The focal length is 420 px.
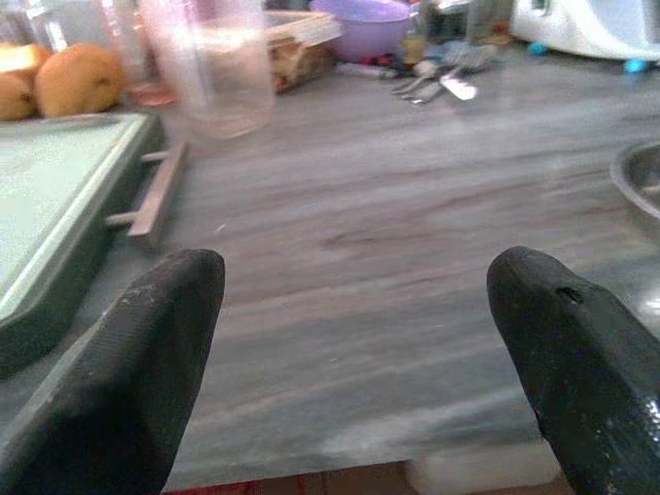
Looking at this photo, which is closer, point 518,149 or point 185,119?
point 518,149

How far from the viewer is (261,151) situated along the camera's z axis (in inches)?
13.85

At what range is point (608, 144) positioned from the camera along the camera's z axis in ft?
1.095

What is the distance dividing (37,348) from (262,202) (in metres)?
0.149

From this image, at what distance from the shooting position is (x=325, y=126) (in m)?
0.390

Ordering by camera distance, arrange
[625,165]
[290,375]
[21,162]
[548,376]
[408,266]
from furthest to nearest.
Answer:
[21,162]
[625,165]
[408,266]
[290,375]
[548,376]

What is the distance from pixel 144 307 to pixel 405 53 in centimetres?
53.7

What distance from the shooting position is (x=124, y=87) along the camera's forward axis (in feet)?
1.525

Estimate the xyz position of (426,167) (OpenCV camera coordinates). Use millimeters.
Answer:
(69, -59, 314)

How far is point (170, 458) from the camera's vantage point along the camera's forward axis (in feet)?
0.236

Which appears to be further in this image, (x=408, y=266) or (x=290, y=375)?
(x=408, y=266)

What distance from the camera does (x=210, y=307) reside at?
0.308ft

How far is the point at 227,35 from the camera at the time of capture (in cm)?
34.0

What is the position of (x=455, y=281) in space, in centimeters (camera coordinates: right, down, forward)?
(6.2, 1.7, 21.4)

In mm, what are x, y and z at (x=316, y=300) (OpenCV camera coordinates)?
(-9, 27, 207)

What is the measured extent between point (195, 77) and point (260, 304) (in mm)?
232

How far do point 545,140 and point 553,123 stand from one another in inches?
1.74

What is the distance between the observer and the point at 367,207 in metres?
0.273

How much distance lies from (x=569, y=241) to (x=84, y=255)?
0.872ft

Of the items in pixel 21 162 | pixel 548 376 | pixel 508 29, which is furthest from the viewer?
pixel 508 29

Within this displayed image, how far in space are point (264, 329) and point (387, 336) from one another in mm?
56

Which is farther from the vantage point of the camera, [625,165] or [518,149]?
[518,149]

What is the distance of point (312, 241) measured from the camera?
0.246m
